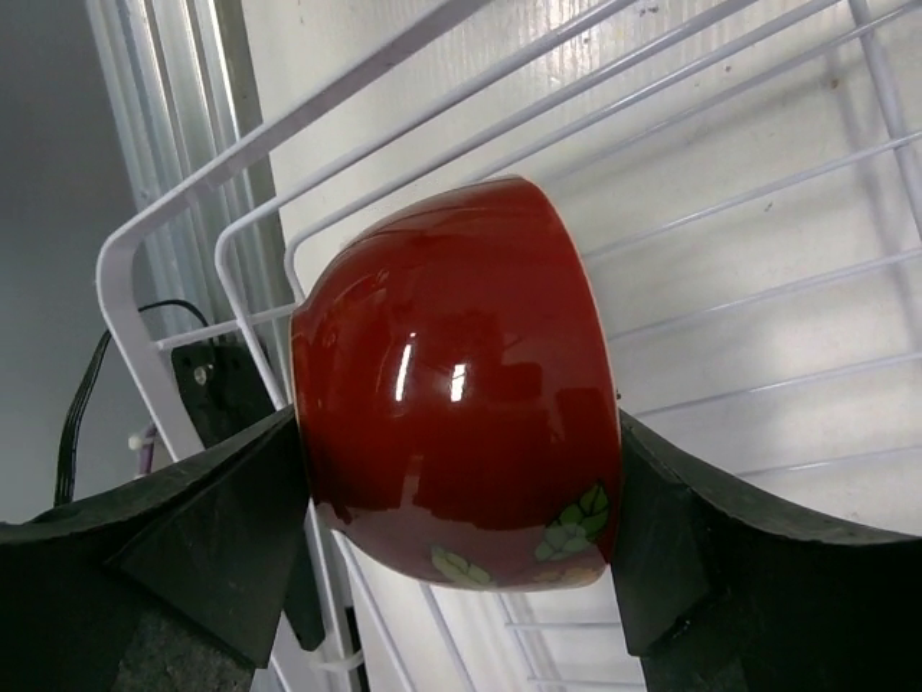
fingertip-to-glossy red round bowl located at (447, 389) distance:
46 mm.
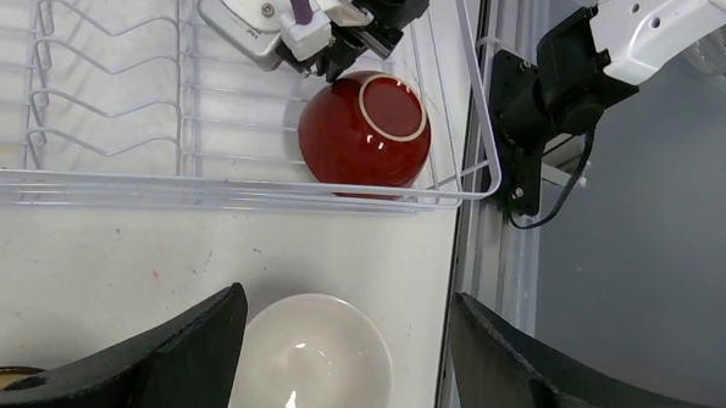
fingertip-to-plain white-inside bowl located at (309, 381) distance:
249 mm.
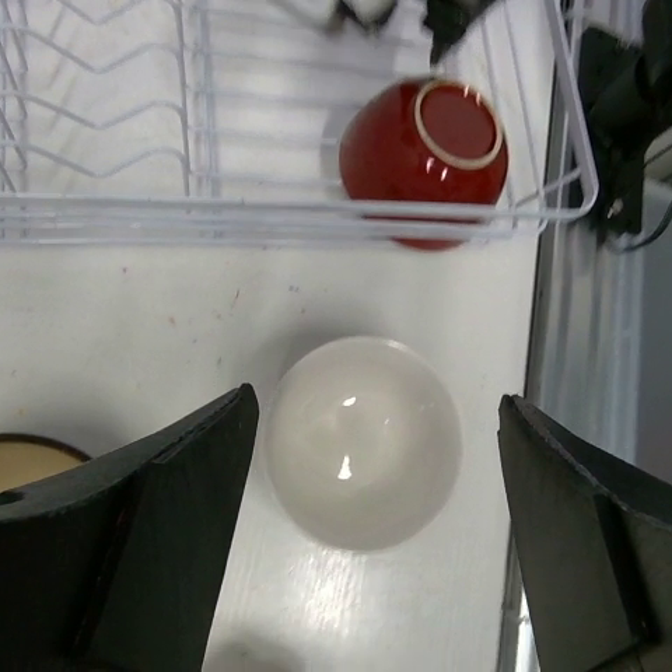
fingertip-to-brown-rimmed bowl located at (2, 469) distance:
220 mm.
